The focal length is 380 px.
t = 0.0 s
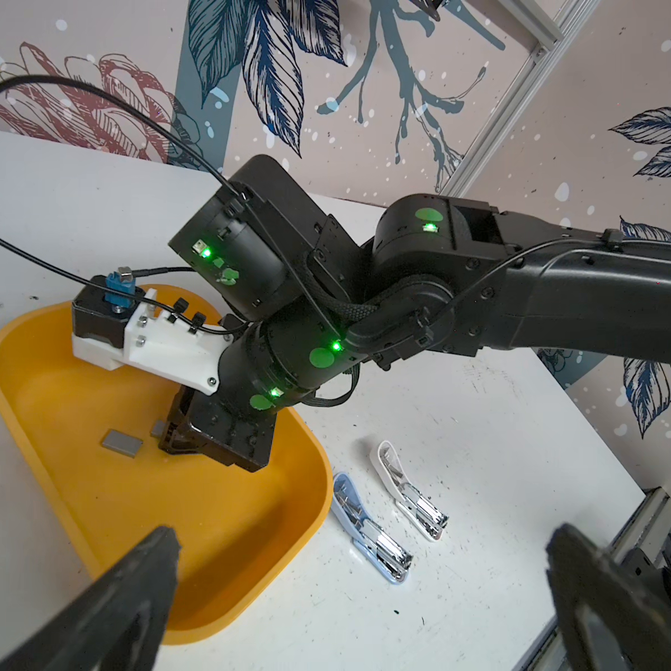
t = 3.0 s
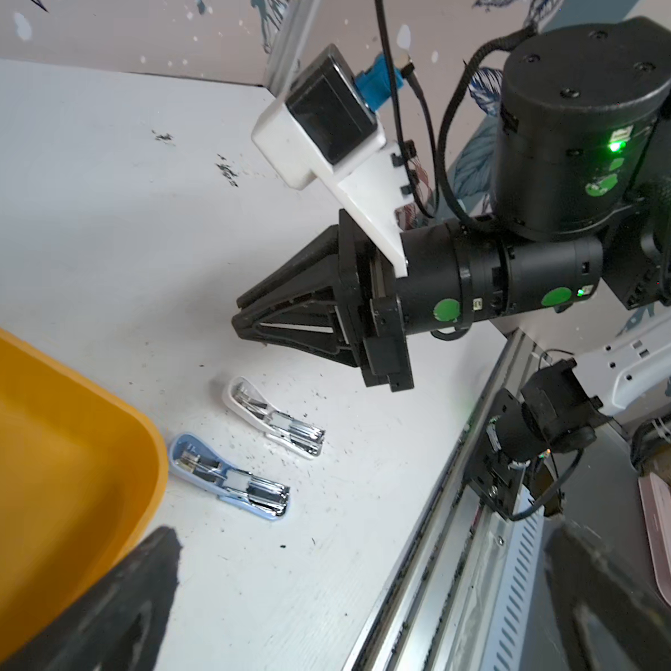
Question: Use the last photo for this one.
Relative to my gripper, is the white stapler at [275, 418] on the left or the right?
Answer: Left

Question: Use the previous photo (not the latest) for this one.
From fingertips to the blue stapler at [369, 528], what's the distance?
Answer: 28.3 cm

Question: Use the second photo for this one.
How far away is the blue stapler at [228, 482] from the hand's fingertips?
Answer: 24.1 cm

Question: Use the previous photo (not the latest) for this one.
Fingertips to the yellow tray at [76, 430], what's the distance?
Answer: 30.1 cm

